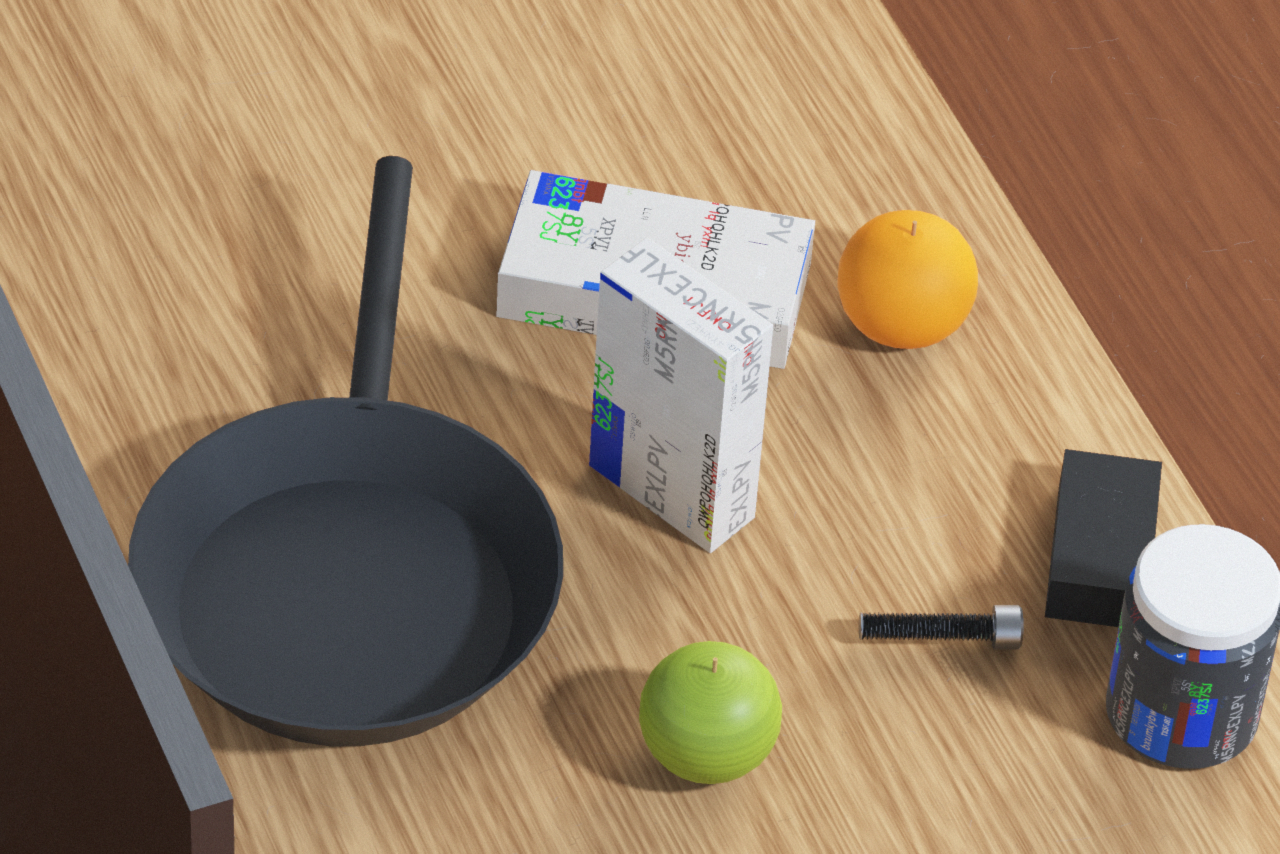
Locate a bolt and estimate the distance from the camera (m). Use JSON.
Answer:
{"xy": [948, 626], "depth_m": 2.809}

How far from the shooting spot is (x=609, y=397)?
2.841 meters

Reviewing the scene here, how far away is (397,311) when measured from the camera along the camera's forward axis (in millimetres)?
2971

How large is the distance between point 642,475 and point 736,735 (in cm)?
21.7

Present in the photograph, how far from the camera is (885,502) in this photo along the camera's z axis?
2889mm

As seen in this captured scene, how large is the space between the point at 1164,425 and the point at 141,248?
1.207 m

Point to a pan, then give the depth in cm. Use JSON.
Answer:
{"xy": [349, 547], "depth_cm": 284.4}

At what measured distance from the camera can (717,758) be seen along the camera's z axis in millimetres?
2705

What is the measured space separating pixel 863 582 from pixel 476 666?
22.8 centimetres

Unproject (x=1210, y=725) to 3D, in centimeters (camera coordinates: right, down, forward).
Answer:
(30.9, 16.2, 273.6)

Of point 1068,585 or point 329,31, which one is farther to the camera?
point 329,31

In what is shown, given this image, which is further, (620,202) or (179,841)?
(620,202)

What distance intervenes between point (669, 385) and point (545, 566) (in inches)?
4.80

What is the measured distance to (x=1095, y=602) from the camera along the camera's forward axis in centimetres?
282.3

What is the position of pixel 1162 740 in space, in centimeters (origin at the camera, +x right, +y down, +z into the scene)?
(28.4, 17.1, 275.0)

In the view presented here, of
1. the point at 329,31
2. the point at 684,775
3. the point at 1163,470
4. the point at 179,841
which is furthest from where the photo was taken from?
the point at 329,31

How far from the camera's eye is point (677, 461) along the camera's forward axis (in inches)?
111.33

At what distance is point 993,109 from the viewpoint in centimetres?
419.4

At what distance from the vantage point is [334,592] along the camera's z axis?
9.256ft
